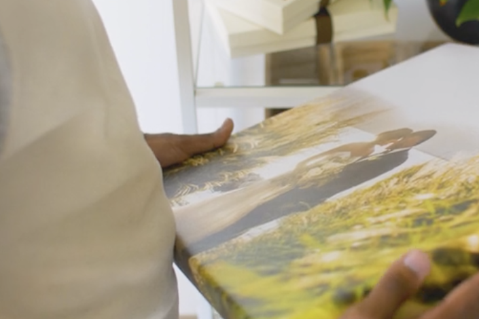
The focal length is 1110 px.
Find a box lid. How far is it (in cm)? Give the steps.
Position in the image: (306, 33)
Endpoints: (221, 38), (397, 14)
Size in the image = sqrt((397 - 221)^2 + (38 - 14)^2) = 178 px
Actual size: about 22.4 cm
Depth = focal length * actual size / size in the image = 1110 * 22.4 / 178 = 139.7 cm
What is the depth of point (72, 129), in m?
0.892
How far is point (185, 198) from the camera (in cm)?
104.4
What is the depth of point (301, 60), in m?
1.405
